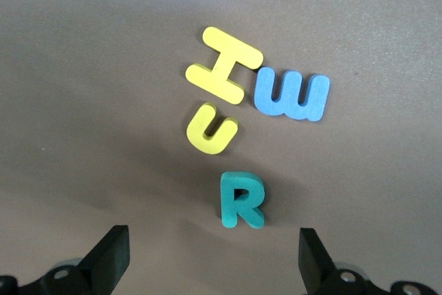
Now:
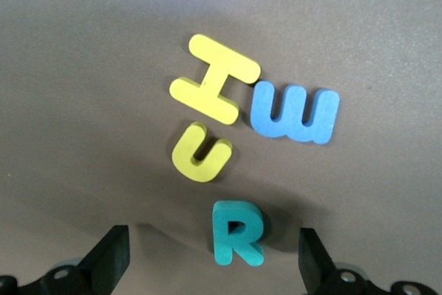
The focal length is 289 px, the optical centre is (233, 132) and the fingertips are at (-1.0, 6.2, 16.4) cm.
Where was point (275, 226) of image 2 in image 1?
[274, 193]
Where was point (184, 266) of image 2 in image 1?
[195, 229]
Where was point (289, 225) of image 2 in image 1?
[285, 193]
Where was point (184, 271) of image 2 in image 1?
[195, 233]
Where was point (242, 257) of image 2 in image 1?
[245, 220]
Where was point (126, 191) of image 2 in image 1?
[144, 163]
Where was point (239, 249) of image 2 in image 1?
[243, 213]
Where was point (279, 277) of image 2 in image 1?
[277, 239]
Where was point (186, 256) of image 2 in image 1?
[196, 220]
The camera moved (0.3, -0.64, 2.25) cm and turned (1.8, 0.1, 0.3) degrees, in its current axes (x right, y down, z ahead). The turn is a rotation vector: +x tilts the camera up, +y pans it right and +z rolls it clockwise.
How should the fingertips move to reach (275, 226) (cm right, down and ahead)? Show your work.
Match in image 1: (274, 193)
Lens distortion: small
With the camera's turn undone = (274, 193) rotated by (-1.8, -0.1, -0.3) degrees = (274, 202)
Shift in y = 202 - 226 = -24 px
Pixels from centre = 202 - 132 = 70 px
Depth = (focal length * move down - pixels from centre * move ahead) / shift = (289 * (-0.64) - 70 * 2.25) / (-24) = (-184.96 - 157.5) / (-24) = -342.46 / (-24) = 14.3 cm
Right of the camera = (x - centre x) * depth / focal length = (275 - 233) * 14.3 / 289 = 2.1 cm
Down from the camera = (y - centre y) * depth / focal length = (226 - 132) * 14.3 / 289 = 4.7 cm
Offset = (right, down, depth) - fingertips = (2.1, 4.7, 14.3) - (-1.0, 6.2, 16.4) = (3.1, -1.5, -2.1) cm
Would closing now pinch that exact spot? maybe
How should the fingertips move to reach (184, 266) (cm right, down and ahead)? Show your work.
Match in image 1: (195, 229)
Lens distortion: small
With the camera's turn undone = (195, 229) rotated by (-1.8, -0.1, -0.3) degrees = (195, 239)
Shift in y = 239 - 266 = -27 px
Pixels from centre = 239 - 132 = 107 px
Depth = (focal length * move down - pixels from centre * move ahead) / shift = (289 * (-0.64) - 107 * 2.25) / (-27) = (-184.96 - 240.75) / (-27) = -425.71 / (-27) = 15.8 cm
Right of the camera = (x - centre x) * depth / focal length = (184 - 233) * 15.8 / 289 = -2.7 cm
Down from the camera = (y - centre y) * depth / focal length = (266 - 132) * 15.8 / 289 = 7.3 cm
Offset = (right, down, depth) - fingertips = (-2.7, 7.3, 15.8) - (-1.0, 6.2, 16.4) = (-1.7, 1.1, -0.6) cm
Would closing now pinch that exact spot? maybe
